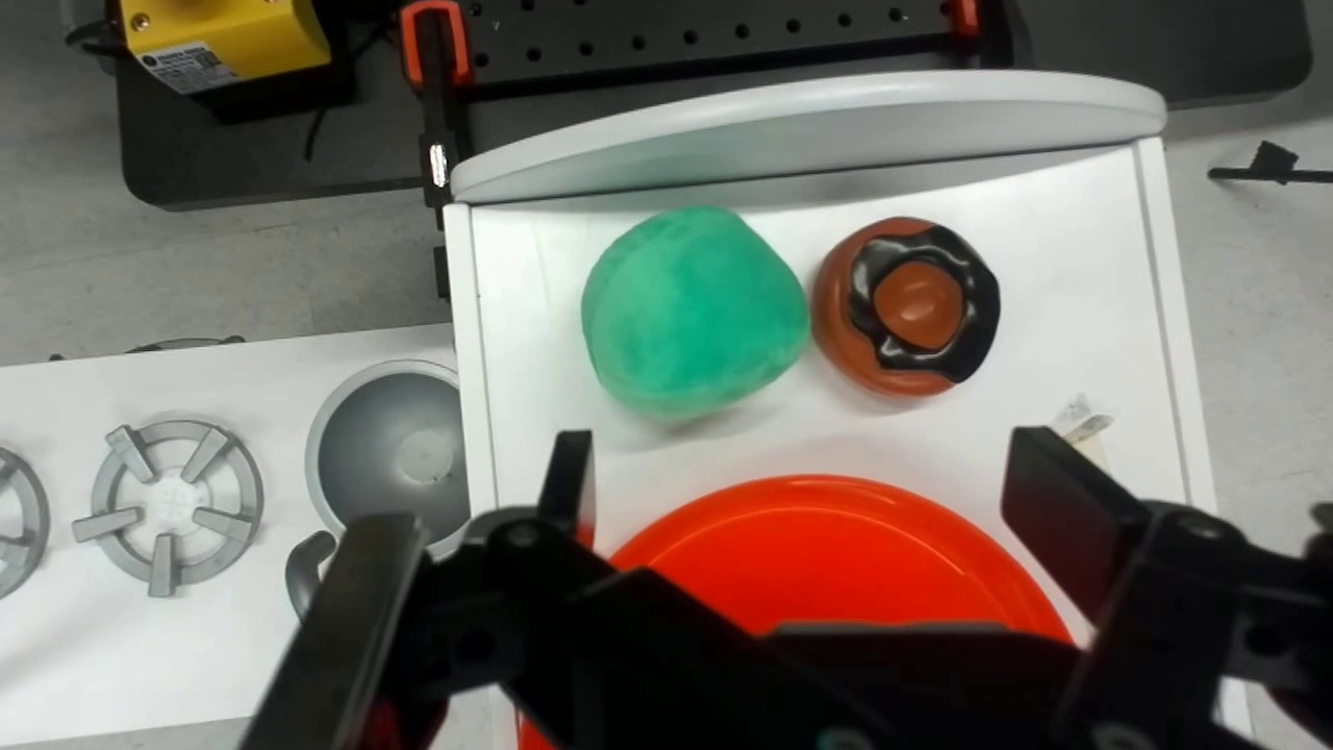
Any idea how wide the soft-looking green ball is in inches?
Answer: 2.5
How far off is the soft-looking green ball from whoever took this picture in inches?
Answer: 8.2
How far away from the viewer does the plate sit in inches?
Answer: 10.1
